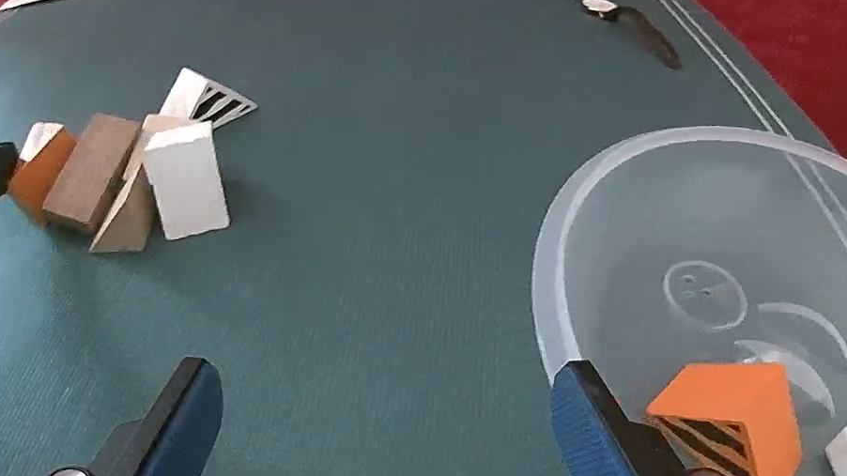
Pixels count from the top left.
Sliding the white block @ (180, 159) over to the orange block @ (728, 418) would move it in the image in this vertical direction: down.
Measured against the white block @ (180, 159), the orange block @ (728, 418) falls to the right in the image.
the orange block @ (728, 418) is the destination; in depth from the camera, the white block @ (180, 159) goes closer
